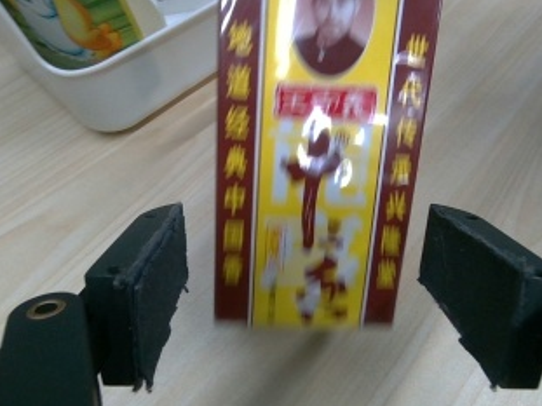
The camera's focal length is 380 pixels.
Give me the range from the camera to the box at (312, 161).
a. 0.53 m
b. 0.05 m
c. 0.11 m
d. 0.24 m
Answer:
c
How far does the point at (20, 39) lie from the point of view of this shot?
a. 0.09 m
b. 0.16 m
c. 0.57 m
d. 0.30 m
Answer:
b
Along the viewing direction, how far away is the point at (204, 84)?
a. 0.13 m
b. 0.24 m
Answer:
b
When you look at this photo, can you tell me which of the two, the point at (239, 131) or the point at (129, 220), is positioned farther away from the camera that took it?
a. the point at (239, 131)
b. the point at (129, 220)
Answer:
b
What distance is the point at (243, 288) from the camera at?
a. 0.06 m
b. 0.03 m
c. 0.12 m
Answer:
c
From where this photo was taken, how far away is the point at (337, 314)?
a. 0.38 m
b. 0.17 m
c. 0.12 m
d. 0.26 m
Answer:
c
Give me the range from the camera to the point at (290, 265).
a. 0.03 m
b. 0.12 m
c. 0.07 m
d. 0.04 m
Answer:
b
